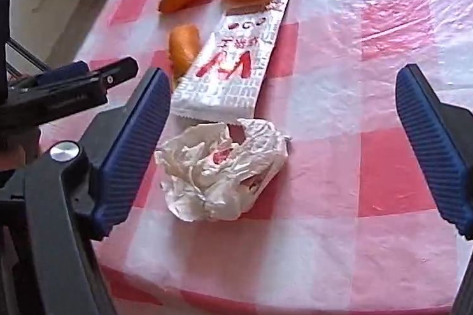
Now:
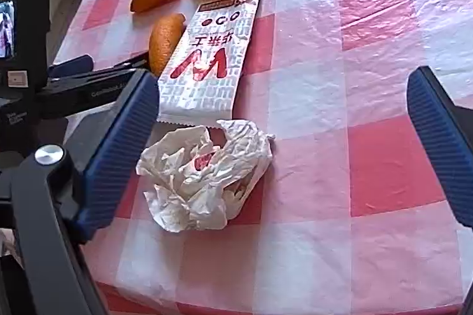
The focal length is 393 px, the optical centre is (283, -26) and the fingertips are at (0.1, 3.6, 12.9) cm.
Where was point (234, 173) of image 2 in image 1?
[251, 168]
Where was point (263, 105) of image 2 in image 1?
[282, 108]
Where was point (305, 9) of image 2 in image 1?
[328, 20]
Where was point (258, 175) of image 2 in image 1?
[272, 173]
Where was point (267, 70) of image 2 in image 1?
[288, 75]
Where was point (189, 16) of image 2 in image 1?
[216, 20]
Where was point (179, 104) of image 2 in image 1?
[203, 100]
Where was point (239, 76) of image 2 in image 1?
[263, 78]
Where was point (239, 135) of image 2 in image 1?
[258, 134]
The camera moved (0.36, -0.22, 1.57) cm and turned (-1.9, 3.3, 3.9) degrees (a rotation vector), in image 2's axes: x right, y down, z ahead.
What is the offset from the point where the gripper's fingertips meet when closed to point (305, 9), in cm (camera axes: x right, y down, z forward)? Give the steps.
Match in image 1: (328, 20)
Lens distortion: small
With the camera's turn undone = (328, 20) rotated by (1.9, -3.3, -3.9) degrees = (308, 4)
Parallax in y = 4 - 9 = -5 px, too small to triangulate
Estimated depth: about 30.9 cm
Right of the camera = (x - centre x) * depth / focal length = (305 - 283) * 30.9 / 393 = 1.7 cm
Down from the camera = (y - centre y) * depth / focal length = (9 - (-26)) * 30.9 / 393 = 2.8 cm
From the fingertips = (right, down, depth) - fingertips = (1.7, 2.8, 30.9) - (0.1, 3.6, 12.9) = (1.6, -0.8, 18.0) cm
Between the fingers? no
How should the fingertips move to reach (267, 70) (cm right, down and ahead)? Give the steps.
Match in image 1: (288, 75)
Lens distortion: small
With the camera's turn undone = (288, 75) rotated by (1.9, -3.3, -3.9) degrees = (272, 61)
Parallax in y = 61 - 70 = -9 px, too small to triangulate
Estimated depth: about 28.3 cm
Right of the camera: about -1.2 cm
Down from the camera: about 7.1 cm
From the fingertips = (right, down, depth) - fingertips = (-1.2, 7.1, 28.3) - (0.1, 3.6, 12.9) = (-1.3, 3.5, 15.4) cm
Between the fingers? no
